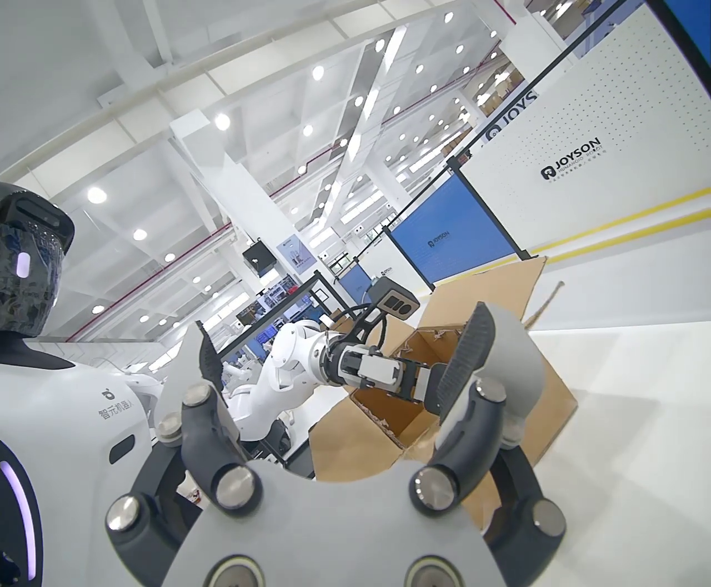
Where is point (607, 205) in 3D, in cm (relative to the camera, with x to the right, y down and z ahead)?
(178.5, -61.4, 177.3)

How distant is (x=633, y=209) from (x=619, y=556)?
2.335 meters

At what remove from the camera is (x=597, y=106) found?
1438mm

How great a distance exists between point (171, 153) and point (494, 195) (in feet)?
13.760

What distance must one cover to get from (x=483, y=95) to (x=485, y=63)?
0.723 m

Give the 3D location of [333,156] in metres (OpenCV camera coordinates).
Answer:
(-0.438, -3.050, 5.974)

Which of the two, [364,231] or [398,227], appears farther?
[364,231]

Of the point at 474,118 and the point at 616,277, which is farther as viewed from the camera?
the point at 474,118

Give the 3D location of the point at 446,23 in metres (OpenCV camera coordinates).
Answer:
(1.681, -4.824, 4.432)

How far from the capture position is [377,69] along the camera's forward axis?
4775mm

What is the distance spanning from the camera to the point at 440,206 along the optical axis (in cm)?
285.7

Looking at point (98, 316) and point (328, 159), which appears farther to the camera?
point (328, 159)

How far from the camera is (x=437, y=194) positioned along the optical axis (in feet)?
9.114

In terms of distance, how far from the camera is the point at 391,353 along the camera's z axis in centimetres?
64.6

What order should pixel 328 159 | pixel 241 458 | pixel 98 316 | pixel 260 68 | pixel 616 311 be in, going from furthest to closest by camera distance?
pixel 328 159 > pixel 98 316 > pixel 260 68 > pixel 616 311 > pixel 241 458

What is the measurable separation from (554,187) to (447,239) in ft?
4.091

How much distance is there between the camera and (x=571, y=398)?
379 mm

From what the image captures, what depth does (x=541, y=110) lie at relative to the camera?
1660 mm

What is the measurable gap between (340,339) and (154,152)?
455.4 cm

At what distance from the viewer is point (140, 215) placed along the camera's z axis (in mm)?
4126

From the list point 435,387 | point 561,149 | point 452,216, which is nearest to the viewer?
point 435,387

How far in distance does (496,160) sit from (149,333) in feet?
22.191

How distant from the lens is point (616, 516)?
0.253m
